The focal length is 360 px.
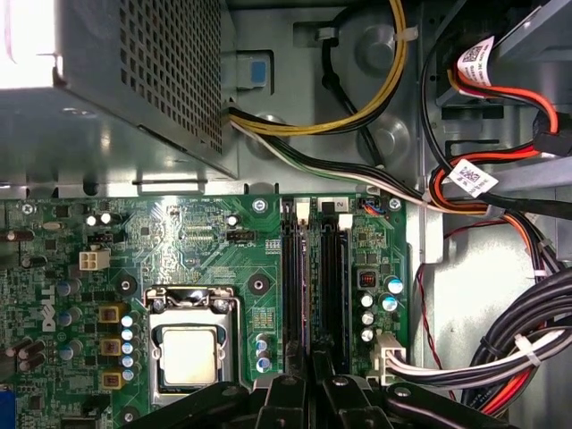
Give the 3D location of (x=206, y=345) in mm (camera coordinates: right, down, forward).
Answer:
(-42, 68, 190)

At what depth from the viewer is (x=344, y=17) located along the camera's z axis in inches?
7.83

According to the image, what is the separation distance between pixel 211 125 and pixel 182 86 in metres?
0.034

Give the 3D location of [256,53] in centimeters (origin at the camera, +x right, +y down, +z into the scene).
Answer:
(-1.7, -9.6, 20.4)

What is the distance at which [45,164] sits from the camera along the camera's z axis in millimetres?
133

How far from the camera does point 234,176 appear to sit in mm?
191

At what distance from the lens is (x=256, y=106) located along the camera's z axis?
20.5cm

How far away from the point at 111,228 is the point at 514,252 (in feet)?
0.757

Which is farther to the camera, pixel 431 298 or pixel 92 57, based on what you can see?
pixel 431 298

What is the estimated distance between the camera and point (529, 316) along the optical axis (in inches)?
5.44

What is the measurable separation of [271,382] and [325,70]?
167mm

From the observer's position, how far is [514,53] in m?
0.127

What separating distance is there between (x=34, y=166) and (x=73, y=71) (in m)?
0.104

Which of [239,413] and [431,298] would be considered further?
[431,298]

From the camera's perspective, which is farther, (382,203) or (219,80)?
(382,203)

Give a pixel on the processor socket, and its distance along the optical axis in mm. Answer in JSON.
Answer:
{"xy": [189, 355], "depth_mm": 191}

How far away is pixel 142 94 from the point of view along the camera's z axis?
8.3 centimetres

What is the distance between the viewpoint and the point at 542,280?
14.1 centimetres
